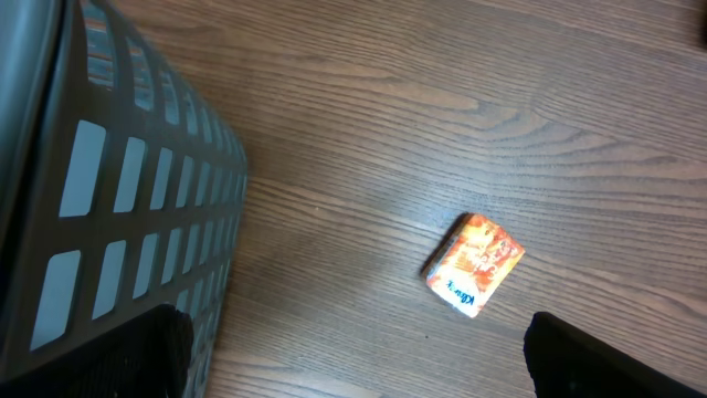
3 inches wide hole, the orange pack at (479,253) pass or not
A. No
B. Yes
B
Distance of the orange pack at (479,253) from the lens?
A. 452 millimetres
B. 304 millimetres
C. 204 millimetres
B
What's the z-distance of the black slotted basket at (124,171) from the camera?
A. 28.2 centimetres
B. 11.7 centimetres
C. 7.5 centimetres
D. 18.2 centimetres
B
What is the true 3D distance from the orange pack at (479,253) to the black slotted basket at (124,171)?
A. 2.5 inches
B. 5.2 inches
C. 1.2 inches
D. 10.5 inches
D
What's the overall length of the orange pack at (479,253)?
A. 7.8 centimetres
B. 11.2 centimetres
A
